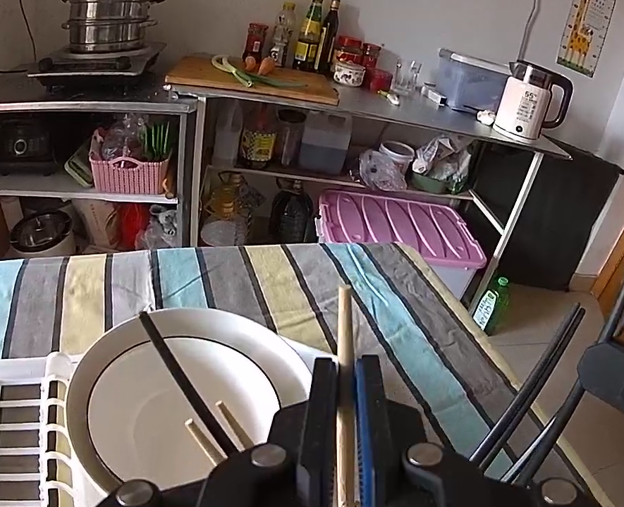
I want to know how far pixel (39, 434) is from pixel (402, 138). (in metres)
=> Somewhere around 1.54 metres.
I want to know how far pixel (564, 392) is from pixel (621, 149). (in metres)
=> Somewhere around 1.12 metres.
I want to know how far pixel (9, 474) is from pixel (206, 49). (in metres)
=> Somewhere around 1.38 metres.
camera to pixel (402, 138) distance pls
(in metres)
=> Looks like 1.58 metres.
